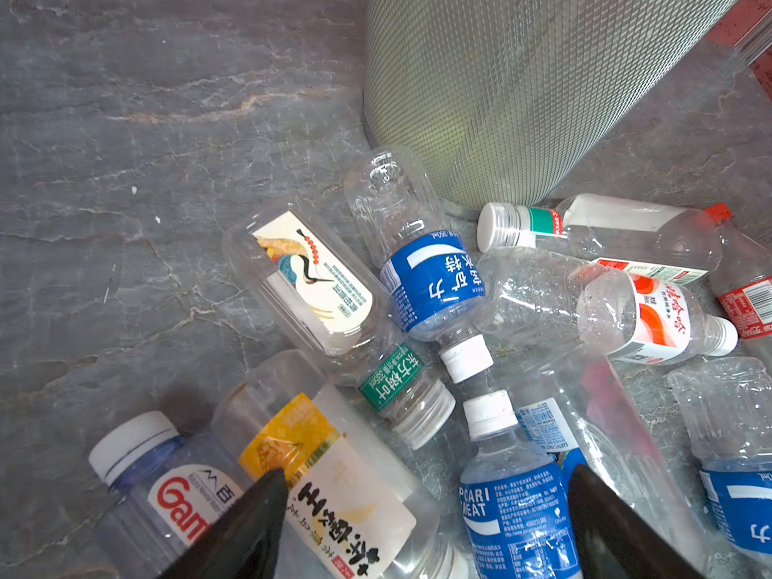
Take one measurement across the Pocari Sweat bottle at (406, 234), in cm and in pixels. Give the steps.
Real size ≈ 15.6 cm
Edge pixels: (367, 156), (476, 373)
Size in pixels = sqrt((476 - 367)^2 + (373 - 156)^2) = 243 px
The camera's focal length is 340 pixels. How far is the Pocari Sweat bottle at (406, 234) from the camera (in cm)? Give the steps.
Distance = focal length * real size / size in pixels = 340 * 15.6 / 243 = 21.8 cm
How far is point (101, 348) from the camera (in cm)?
20.3
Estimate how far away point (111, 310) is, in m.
0.21
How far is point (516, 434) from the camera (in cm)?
20.7
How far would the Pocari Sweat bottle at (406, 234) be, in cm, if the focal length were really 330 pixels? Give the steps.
Distance = focal length * real size / size in pixels = 330 * 15.6 / 243 = 21.2 cm
